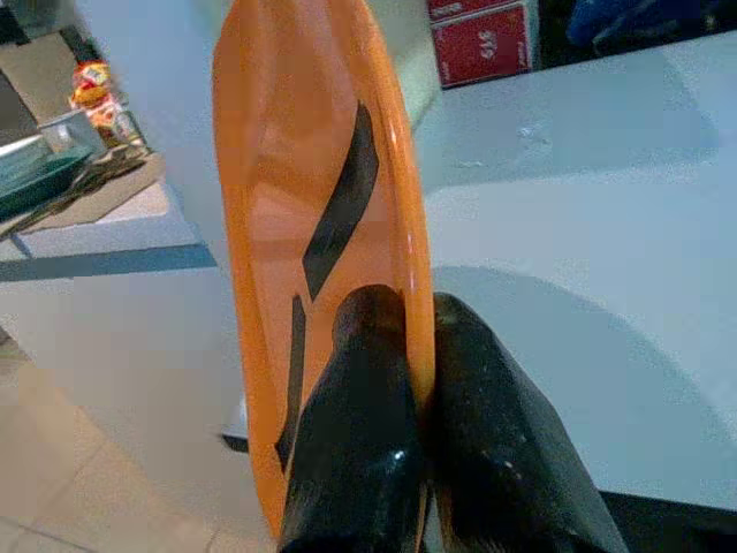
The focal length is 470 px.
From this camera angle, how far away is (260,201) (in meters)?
0.209

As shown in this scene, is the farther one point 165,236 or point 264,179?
point 165,236

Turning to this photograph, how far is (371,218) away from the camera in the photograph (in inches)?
4.50

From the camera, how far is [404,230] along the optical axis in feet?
0.234

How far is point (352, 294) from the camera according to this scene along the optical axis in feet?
0.281

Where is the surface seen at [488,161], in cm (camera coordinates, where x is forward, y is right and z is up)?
(48.7, 12.7, 11.5)

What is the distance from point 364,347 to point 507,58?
30.67 inches

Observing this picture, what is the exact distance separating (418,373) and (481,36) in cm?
77.3

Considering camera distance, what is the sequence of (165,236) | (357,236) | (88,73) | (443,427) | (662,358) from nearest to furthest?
(443,427), (357,236), (662,358), (165,236), (88,73)

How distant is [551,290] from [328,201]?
0.207 m

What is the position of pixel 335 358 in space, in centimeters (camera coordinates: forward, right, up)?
(6.8, -0.5, -1.3)

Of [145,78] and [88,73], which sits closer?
[145,78]

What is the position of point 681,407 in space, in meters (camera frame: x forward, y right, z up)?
(0.209, 0.142, -0.062)

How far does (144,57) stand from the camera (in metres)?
0.324

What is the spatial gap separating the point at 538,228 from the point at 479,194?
8.7 cm

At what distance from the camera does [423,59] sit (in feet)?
2.302

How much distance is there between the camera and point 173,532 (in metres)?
0.979

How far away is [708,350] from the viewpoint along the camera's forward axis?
22.8 cm

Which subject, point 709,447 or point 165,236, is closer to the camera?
point 709,447

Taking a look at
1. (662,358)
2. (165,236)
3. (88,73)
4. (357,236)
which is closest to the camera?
(357,236)

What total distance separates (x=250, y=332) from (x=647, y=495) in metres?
0.193

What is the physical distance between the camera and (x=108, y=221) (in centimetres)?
46.8

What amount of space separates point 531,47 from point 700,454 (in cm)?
68.4
